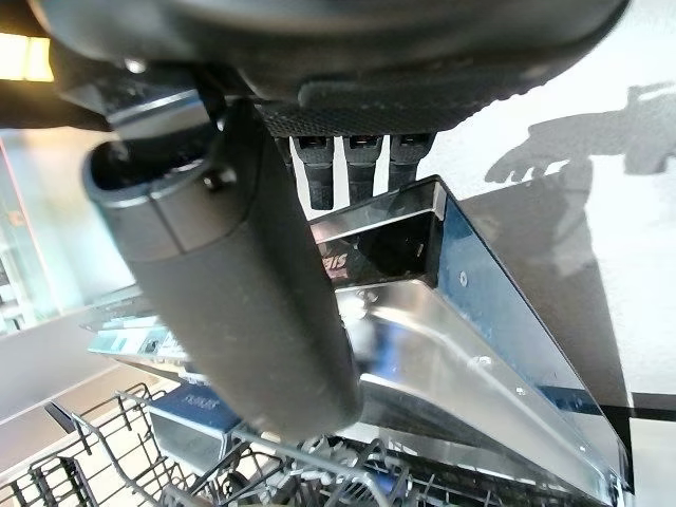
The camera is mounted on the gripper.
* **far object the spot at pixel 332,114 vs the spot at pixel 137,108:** The spot at pixel 332,114.
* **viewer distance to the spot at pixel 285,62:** 5.0 cm.
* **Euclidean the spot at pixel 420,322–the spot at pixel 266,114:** 7.4 cm.
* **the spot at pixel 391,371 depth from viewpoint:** 11.0 cm.
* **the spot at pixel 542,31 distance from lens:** 4.6 cm.
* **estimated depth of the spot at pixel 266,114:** 7.2 cm.
